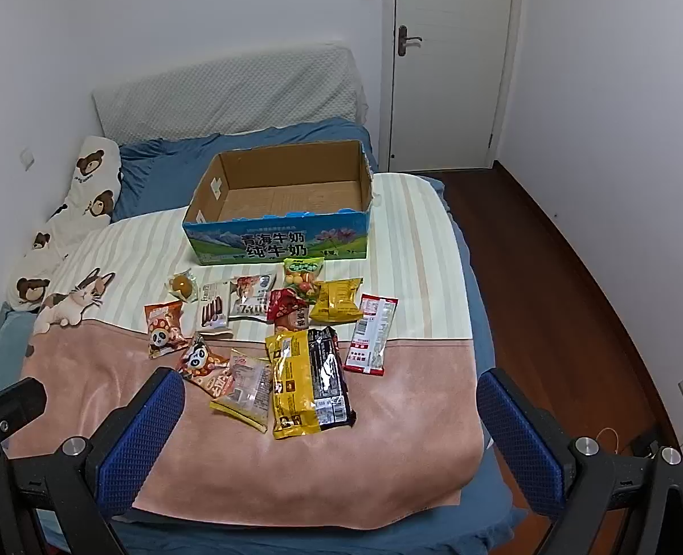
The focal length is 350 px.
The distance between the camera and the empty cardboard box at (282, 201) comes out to 78.1 centimetres.
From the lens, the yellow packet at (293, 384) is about 48.1 centimetres away.
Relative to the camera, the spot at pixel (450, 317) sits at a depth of 55.8 centimetres.
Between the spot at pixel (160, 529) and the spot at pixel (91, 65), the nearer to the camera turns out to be the spot at pixel (160, 529).
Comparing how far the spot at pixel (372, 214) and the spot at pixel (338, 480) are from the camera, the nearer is the spot at pixel (338, 480).
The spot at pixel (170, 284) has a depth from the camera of 61.9 centimetres.
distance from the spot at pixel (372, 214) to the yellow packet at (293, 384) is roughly 38.7 centimetres
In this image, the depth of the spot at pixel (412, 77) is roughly 182.5 centimetres.
